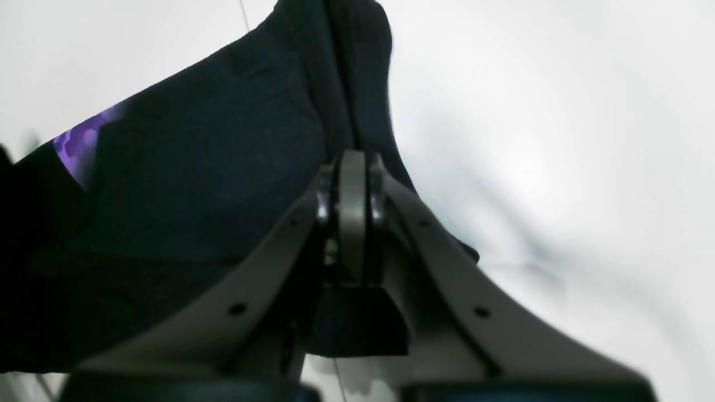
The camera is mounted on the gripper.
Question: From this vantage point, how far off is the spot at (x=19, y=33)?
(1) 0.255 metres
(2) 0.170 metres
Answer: 1

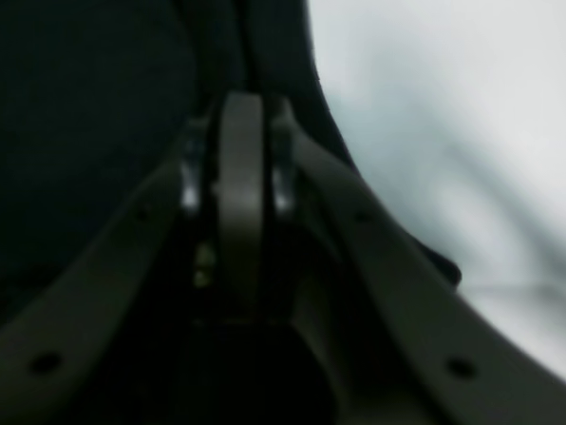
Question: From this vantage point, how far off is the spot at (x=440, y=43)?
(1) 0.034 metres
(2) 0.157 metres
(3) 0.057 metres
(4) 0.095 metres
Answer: 2

